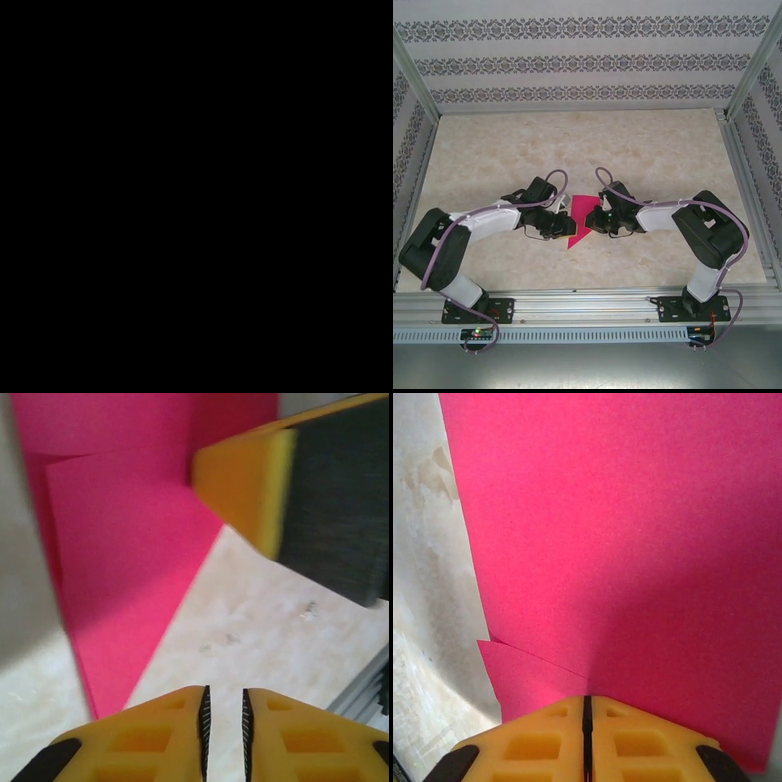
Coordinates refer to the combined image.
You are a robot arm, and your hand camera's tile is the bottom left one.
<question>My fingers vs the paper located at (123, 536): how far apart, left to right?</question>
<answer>3.3 centimeters to the left</answer>
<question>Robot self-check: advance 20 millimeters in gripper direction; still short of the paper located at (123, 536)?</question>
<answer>yep</answer>
